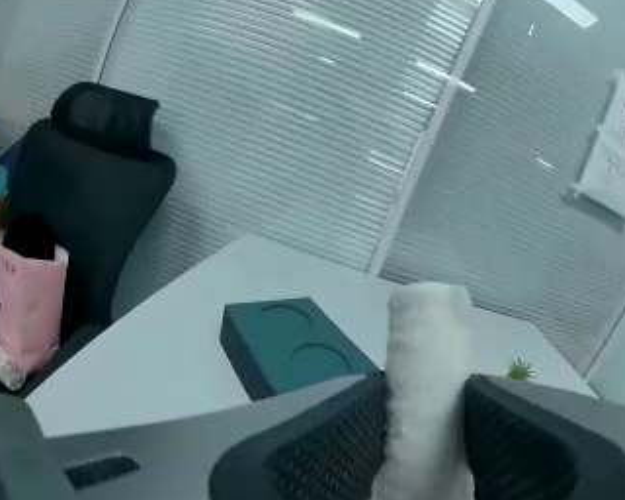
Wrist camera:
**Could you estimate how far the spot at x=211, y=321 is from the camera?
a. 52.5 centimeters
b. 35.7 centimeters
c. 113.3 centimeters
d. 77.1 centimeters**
a.

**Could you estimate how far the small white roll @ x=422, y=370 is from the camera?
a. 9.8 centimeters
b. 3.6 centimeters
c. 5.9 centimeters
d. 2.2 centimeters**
a.

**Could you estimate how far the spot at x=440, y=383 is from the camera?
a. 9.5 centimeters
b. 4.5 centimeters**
a.

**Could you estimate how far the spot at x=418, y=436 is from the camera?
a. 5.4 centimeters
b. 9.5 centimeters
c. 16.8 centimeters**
b.

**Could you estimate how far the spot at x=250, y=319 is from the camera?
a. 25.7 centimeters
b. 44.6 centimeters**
b.

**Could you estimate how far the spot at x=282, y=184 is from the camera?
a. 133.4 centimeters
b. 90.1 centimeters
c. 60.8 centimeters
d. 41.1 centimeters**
b.

